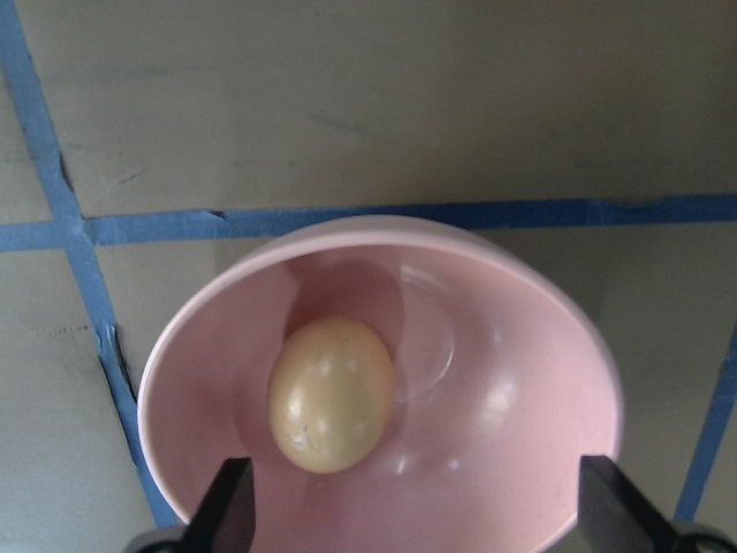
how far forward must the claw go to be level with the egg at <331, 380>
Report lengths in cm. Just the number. 1.1
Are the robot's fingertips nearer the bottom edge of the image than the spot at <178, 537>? no
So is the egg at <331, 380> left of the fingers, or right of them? left
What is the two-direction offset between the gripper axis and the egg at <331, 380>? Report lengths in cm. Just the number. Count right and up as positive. [-2.5, 2.4]
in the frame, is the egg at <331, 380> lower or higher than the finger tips higher
